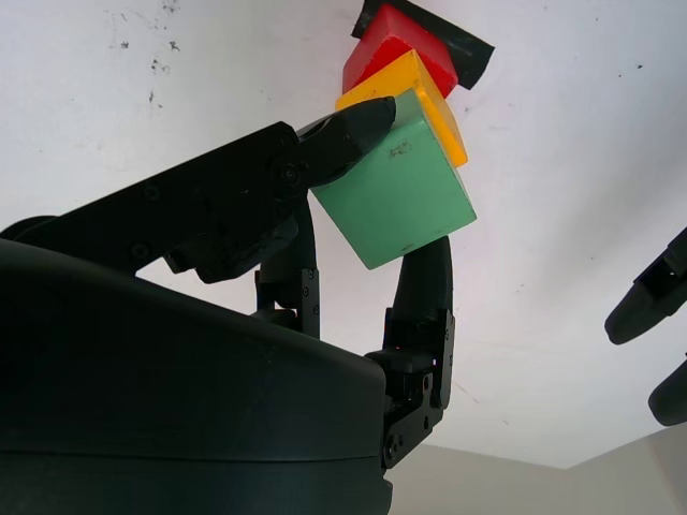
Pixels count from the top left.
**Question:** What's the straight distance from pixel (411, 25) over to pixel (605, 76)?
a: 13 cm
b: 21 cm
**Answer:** a

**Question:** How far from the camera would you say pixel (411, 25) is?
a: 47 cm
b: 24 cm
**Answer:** b

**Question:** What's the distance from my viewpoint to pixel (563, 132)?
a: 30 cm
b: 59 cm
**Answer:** a

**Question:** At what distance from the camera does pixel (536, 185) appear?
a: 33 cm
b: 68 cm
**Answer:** a

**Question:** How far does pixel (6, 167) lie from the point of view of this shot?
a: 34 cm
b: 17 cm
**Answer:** a

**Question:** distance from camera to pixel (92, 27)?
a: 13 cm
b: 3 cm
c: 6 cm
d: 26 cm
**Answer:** d

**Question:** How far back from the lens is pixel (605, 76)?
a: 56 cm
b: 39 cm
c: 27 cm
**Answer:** c

